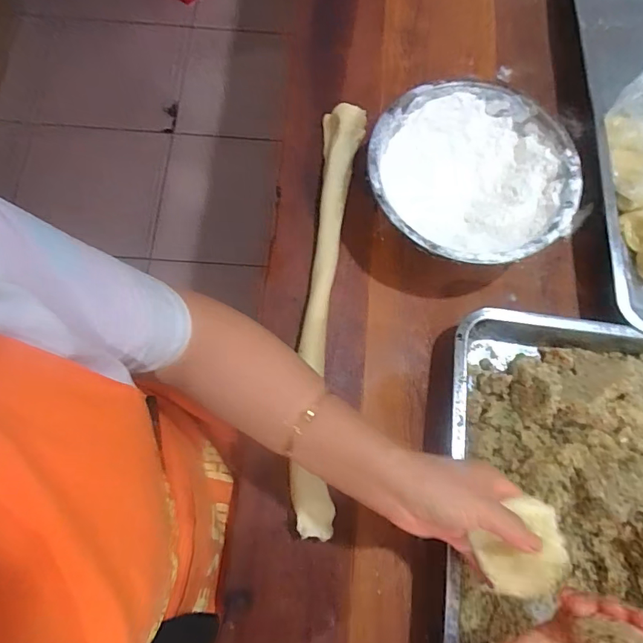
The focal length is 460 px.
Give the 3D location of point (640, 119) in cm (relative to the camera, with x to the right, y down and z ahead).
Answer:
(38.4, -24.3, 54.8)

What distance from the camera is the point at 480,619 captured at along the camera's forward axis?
0.419 meters

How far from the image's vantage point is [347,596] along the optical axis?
442 mm

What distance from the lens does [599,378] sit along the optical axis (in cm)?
45.2

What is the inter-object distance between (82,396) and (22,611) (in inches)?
3.82

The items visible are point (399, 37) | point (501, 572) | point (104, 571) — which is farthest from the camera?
point (399, 37)

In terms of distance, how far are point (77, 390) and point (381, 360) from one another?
332 mm

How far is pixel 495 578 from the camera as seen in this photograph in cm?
35.7

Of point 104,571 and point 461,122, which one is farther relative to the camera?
point 461,122

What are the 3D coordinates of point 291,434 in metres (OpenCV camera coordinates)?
(-0.024, 0.090, 0.362)

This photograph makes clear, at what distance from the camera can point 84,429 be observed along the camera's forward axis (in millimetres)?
239

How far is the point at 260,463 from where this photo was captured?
508 mm

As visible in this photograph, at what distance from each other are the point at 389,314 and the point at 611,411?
0.237m

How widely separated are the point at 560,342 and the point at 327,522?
1.032ft

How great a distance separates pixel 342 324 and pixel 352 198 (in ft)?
0.531

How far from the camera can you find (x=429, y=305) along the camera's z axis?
533mm

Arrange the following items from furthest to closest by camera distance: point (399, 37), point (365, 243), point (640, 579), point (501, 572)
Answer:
point (399, 37) > point (365, 243) > point (640, 579) > point (501, 572)

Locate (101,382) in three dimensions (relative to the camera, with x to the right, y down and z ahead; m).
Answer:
(-0.126, 0.035, 0.260)

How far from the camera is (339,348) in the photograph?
0.509 metres

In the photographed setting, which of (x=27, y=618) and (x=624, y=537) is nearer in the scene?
(x=27, y=618)

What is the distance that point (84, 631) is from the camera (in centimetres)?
21.7

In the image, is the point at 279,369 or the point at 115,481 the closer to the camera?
the point at 115,481

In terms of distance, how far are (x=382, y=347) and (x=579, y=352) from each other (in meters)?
0.212
